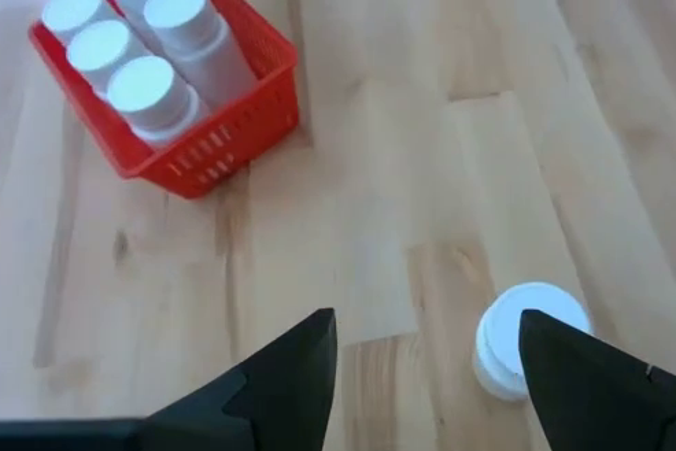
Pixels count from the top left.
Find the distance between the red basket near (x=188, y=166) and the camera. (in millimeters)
244
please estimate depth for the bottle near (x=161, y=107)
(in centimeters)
21.8
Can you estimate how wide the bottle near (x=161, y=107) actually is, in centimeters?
4.4
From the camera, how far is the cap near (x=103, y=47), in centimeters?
23.4
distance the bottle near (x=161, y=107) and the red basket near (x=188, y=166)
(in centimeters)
3.6
